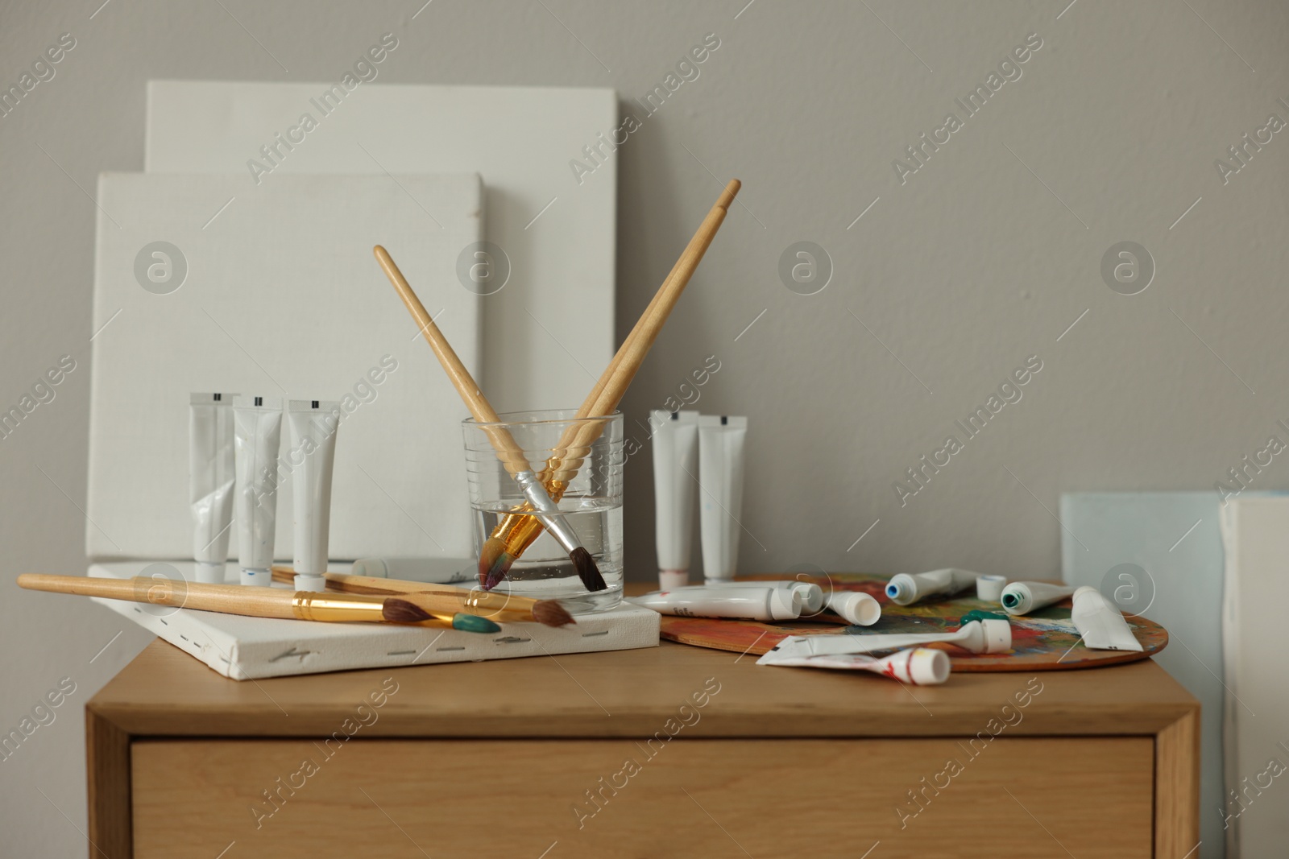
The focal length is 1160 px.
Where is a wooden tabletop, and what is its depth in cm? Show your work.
Pixel: (636, 702)
Endpoints: (94, 702), (1192, 702)
Apparent size = 1192 - 94 = 1098 px
Physical size: about 43.6 cm
Depth = focal length * physical size / apparent size = 1160 * 43.6 / 1098 = 46.1 cm
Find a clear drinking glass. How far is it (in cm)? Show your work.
Pixel: (570, 492)
Endpoints: (524, 412), (580, 611)
Apparent size = sqrt((580 - 524)^2 + (611 - 412)^2) = 207 px
Physical size: about 9.8 cm
Depth = focal length * physical size / apparent size = 1160 * 9.8 / 207 = 54.9 cm
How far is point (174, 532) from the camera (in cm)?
69.8
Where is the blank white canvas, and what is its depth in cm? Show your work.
Pixel: (448, 139)
Endpoints: (150, 81), (614, 278)
Apparent size = sqrt((614 - 150)^2 + (278 - 81)^2) = 504 px
Physical size: about 31.3 cm
Depth = focal length * physical size / apparent size = 1160 * 31.3 / 504 = 72.0 cm
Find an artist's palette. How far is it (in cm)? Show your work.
Pixel: (928, 616)
Endpoints: (665, 616), (1164, 643)
Apparent size = sqrt((1164 - 665)^2 + (643 - 616)^2) = 500 px
Physical size: about 24.1 cm
Depth = focal length * physical size / apparent size = 1160 * 24.1 / 500 = 55.9 cm
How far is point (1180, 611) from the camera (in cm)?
73.5
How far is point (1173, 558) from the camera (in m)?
0.74
